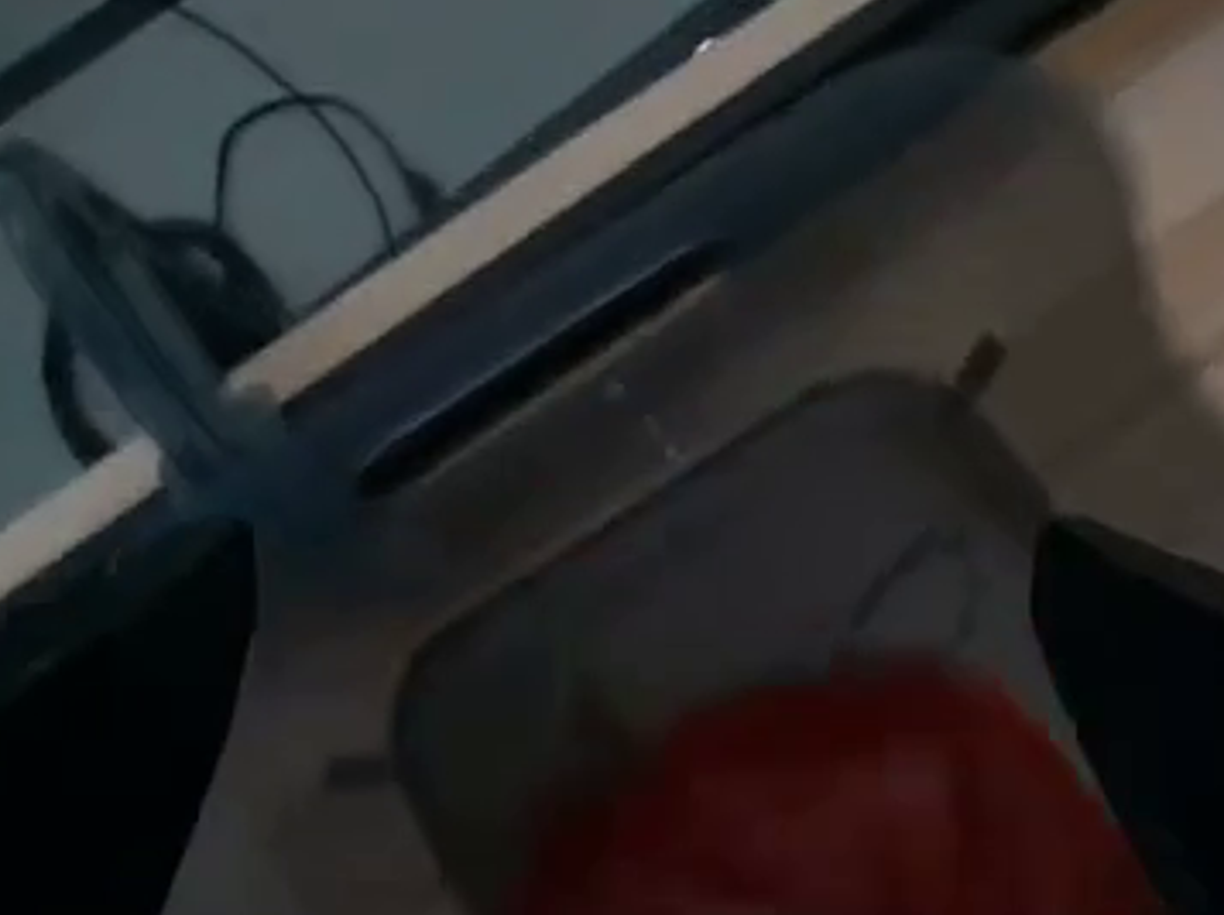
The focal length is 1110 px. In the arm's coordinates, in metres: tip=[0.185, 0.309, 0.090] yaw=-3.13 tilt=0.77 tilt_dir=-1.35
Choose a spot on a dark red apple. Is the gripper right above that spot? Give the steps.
Dark red apple: at (834, 834)
Where the gripper would land: (726, 686)
Offset right in the picture ≈ 0.015 m
Offset up in the picture ≈ -0.023 m
Picture right, in the arm's axes = (cos(yaw), sin(yaw)) = (cos(-3.13), sin(-3.13)) = (-1.000, -0.012)
Picture up, in the arm's axes = (-sin(yaw), cos(yaw)) = (0.012, -1.000)
Move = offset right × picture right + offset up × picture up = 0.015 × (-1.000, -0.012) + (-0.023) × (0.012, -1.000) = (-0.015, 0.023) m
New position = tip + move = (0.185, 0.309) + (-0.015, 0.023) = (0.170, 0.332) m
Length of the move = √((-0.015)² + 0.023²) = 0.027 m
Lined up (within 0.02 m)? 0.027 ≥ 0.02, so no
